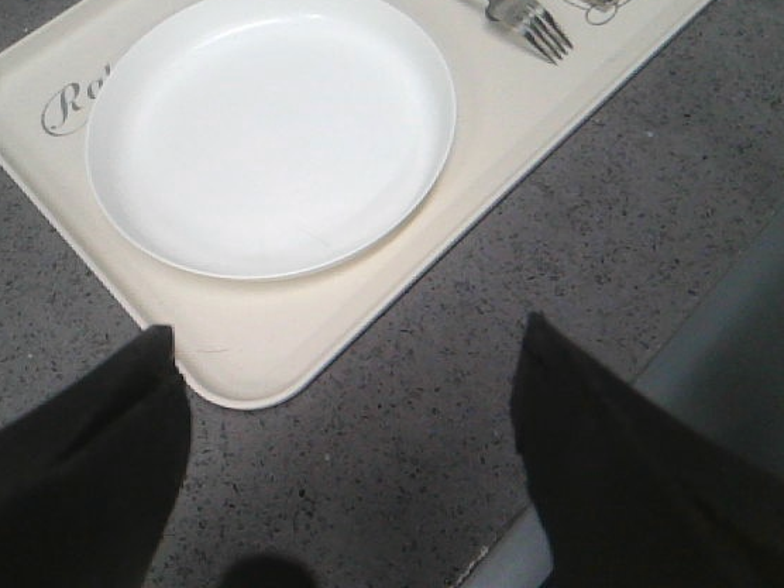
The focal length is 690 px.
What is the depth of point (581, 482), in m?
0.091
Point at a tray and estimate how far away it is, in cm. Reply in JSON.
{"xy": [253, 340], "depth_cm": 30.5}
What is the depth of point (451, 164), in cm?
34.3
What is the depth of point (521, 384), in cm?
11.3
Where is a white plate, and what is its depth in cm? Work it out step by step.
Position in the image: (272, 129)
Edge pixels: (88, 131), (453, 131)
Size in the image = 453 − 88 = 365 px
True size ≈ 18.7 cm
Depth = focal length × true size / size in the image = 690 × 18.7 / 365 = 35.4 cm
